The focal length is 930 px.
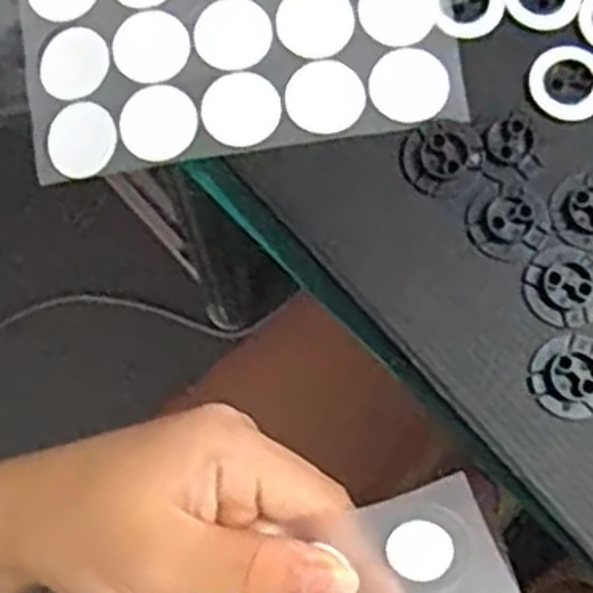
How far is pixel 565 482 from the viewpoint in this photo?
0.306 metres

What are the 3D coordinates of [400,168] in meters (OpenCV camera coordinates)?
(0.037, -0.046, 0.331)

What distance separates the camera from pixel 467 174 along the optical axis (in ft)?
1.072

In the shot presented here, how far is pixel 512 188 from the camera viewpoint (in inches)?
12.82

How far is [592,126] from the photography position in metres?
0.332

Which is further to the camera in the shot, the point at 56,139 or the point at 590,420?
the point at 56,139

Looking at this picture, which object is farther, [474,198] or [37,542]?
[474,198]

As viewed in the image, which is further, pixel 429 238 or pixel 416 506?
pixel 429 238

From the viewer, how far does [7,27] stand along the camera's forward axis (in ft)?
1.174

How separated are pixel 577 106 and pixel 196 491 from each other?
0.192 m

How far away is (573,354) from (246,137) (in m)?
0.137

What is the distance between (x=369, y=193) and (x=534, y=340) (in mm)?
77

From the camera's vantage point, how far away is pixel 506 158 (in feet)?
1.078

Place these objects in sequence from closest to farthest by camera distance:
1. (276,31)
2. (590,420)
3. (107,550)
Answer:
(107,550) → (590,420) → (276,31)

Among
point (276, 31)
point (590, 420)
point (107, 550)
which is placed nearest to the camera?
point (107, 550)

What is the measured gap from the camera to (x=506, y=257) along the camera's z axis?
1.060 feet

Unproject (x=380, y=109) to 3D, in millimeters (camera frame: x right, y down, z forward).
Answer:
(30, -67, 334)

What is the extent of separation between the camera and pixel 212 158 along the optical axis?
0.336 m

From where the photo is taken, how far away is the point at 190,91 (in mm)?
339

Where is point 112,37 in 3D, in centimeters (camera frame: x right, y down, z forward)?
(-6.9, -9.7, 34.6)

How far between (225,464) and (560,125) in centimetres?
17.3

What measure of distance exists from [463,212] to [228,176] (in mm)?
85

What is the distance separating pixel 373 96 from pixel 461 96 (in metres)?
0.032
